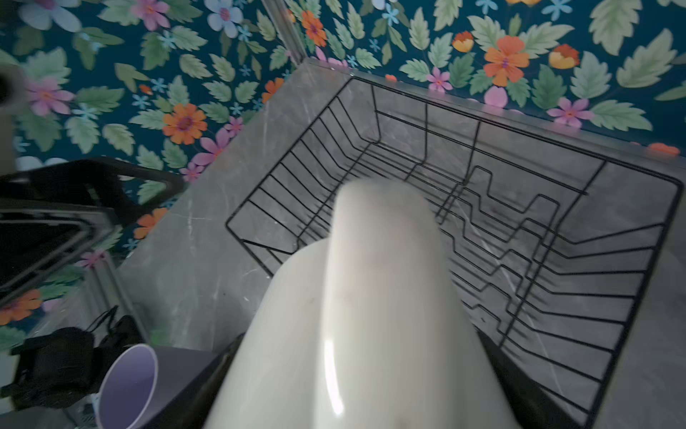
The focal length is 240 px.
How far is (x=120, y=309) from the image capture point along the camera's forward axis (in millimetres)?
514

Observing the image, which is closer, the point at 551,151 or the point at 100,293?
the point at 551,151

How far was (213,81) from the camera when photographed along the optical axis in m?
0.640

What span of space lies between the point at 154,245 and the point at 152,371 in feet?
1.081

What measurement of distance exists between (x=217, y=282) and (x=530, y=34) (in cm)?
68.0

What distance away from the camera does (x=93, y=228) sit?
0.491 ft

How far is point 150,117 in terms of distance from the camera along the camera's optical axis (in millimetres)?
574

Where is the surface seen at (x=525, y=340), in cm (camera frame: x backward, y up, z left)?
(-30.5, -16.0, -20.9)

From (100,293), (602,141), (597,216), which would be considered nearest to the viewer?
(597,216)

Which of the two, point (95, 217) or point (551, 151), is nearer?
point (95, 217)

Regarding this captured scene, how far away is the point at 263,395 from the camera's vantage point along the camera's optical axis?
0.056 metres

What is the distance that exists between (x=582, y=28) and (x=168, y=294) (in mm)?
825

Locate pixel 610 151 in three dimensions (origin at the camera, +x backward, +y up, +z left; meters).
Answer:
(-0.377, 0.082, -0.395)

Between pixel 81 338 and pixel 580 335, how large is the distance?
69.2 centimetres

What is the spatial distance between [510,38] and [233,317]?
0.650 metres

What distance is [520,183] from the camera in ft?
1.284

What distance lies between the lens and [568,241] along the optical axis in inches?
13.27

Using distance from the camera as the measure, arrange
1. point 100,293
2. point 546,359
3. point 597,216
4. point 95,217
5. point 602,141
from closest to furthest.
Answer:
point 95,217 → point 546,359 → point 597,216 → point 602,141 → point 100,293

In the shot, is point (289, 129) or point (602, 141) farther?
point (289, 129)

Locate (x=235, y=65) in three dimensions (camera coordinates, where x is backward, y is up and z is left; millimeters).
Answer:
(-665, 367, 343)

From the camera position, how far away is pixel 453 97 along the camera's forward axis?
52.6cm

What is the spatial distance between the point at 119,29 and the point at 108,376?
58.5 cm

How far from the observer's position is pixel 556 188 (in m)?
0.373
